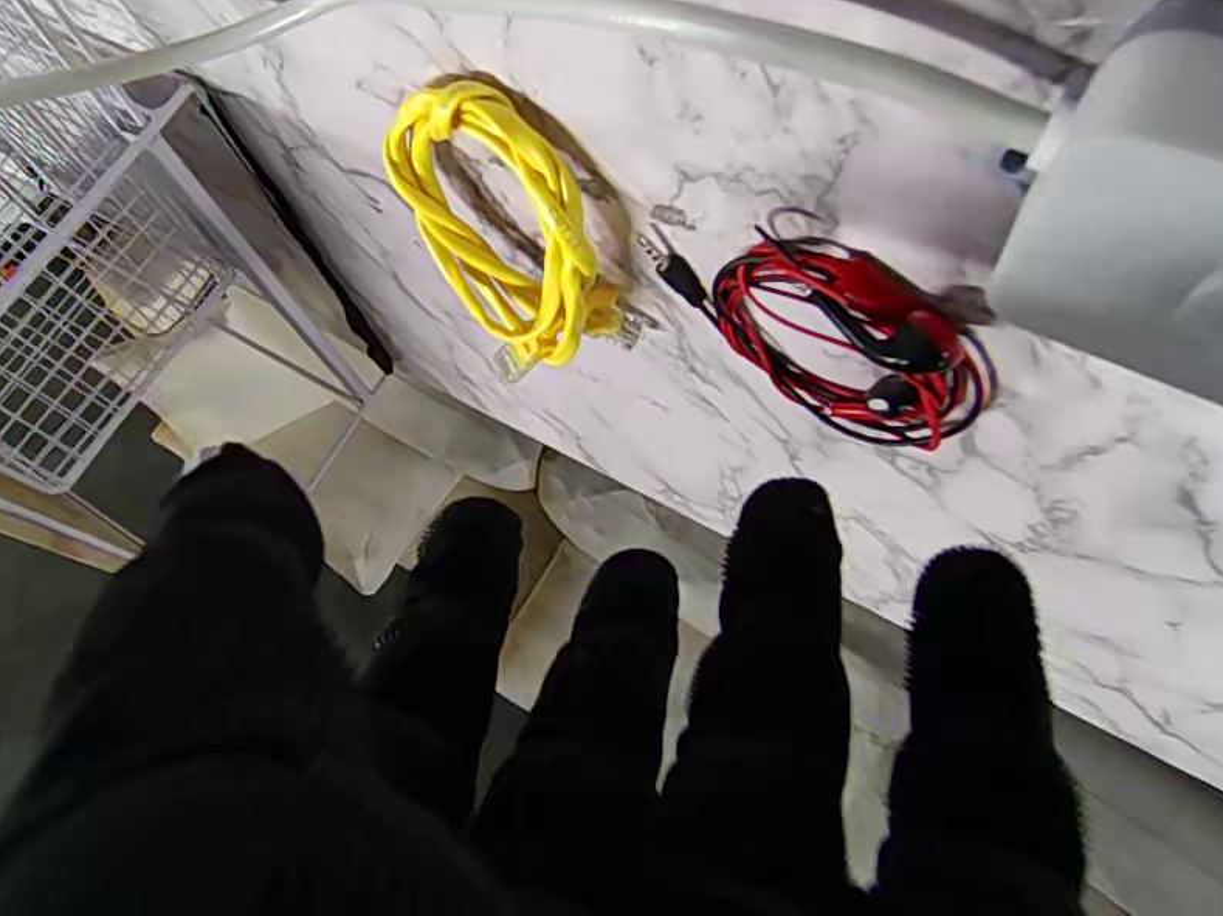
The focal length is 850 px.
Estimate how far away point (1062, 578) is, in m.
0.28
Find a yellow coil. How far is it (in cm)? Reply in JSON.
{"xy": [547, 309], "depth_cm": 25.9}
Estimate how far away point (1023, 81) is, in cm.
13.8
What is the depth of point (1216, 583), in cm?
23.4
